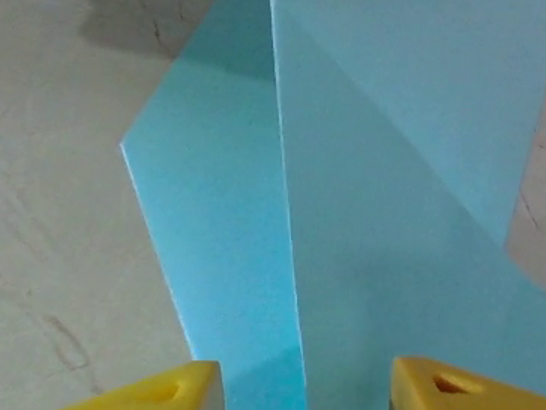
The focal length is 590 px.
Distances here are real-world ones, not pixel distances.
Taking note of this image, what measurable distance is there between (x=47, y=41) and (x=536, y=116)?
137 mm

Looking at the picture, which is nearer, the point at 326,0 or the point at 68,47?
the point at 326,0

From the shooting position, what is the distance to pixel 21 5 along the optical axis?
0.153 m

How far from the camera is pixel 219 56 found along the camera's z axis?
0.157 metres

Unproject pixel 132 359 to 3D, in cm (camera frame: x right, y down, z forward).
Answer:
(-3.0, 3.3, 12.9)

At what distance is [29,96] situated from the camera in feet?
0.476

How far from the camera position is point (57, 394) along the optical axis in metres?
0.125

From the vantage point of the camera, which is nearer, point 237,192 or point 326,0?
point 326,0

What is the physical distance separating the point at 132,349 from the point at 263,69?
0.078 metres

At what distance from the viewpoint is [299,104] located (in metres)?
0.095

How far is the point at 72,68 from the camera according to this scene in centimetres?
15.0

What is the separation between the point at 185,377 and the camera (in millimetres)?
86

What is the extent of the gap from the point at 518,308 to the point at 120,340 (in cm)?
9.6

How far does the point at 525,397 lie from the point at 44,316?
3.84 inches

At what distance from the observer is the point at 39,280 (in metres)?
0.132

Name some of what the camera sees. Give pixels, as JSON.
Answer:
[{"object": "paper", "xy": [425, 108]}]

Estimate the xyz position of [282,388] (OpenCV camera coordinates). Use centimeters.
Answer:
(0.2, 4.0, 13.2)
